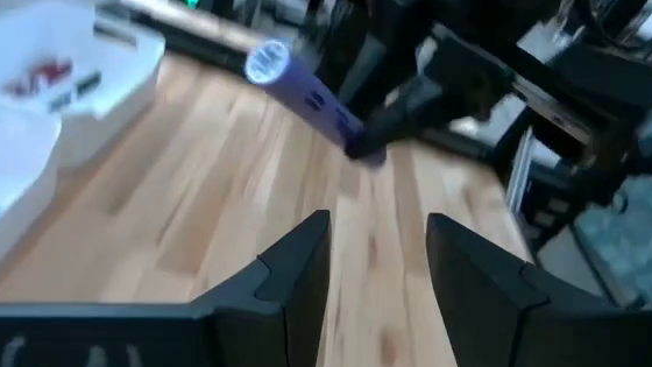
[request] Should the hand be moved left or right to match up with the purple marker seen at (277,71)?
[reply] The answer is left.
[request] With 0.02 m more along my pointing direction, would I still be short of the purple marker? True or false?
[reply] true
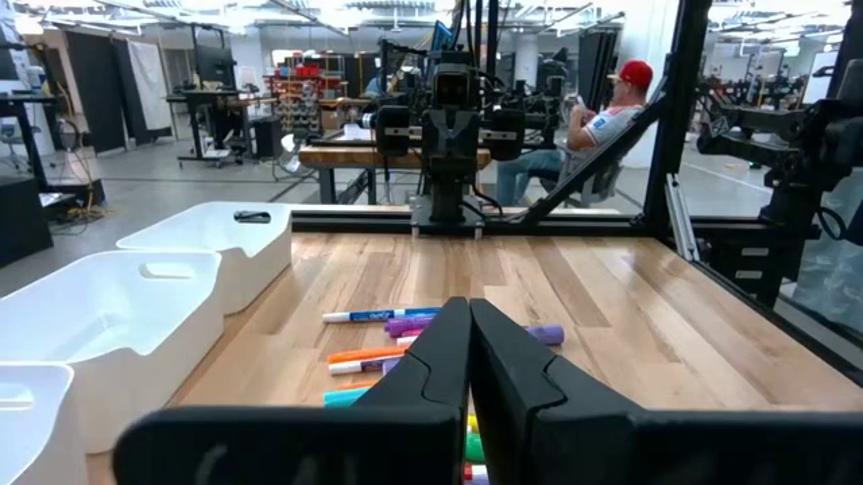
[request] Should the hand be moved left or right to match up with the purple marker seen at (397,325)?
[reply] The answer is left.
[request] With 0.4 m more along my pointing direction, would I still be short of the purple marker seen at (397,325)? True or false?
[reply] false
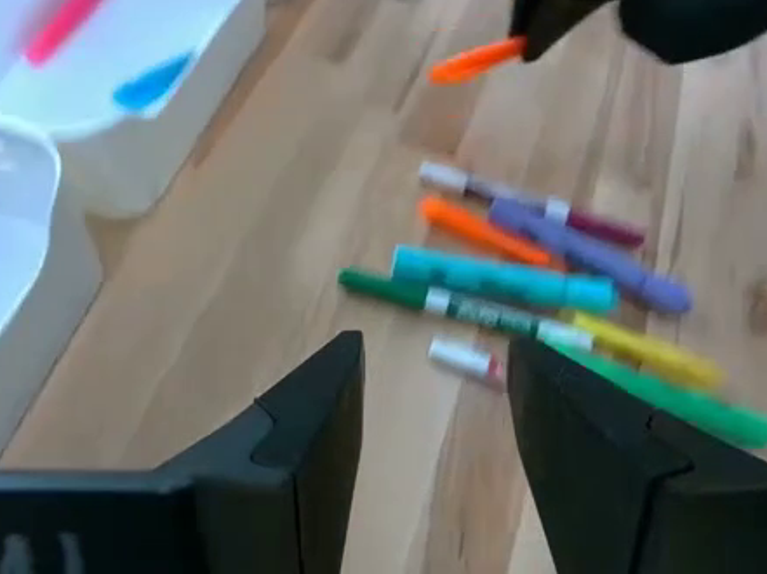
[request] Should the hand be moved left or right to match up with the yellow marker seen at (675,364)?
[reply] The answer is right.
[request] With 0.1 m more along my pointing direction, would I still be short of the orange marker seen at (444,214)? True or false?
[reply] true
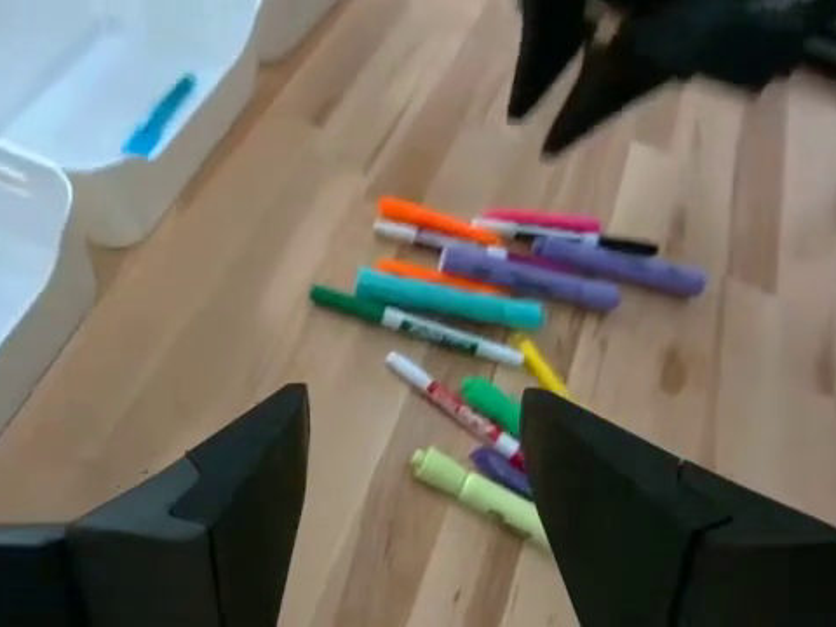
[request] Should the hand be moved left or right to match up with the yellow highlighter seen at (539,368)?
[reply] The answer is right.
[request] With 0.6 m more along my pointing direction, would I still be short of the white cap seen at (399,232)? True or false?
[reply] false
